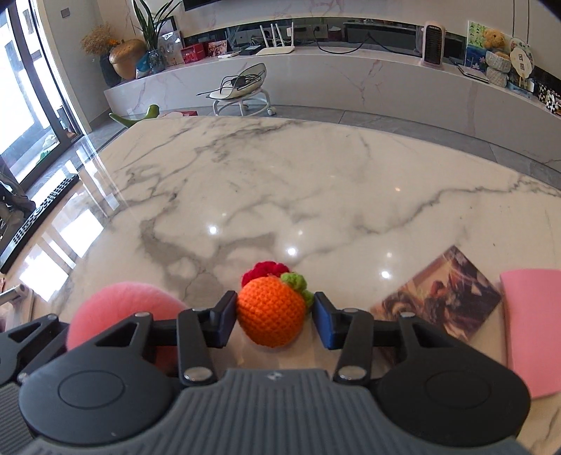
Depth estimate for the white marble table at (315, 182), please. about 25.4 cm
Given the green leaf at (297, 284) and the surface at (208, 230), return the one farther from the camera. the surface at (208, 230)
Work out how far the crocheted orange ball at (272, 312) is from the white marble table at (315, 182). about 16.9 cm
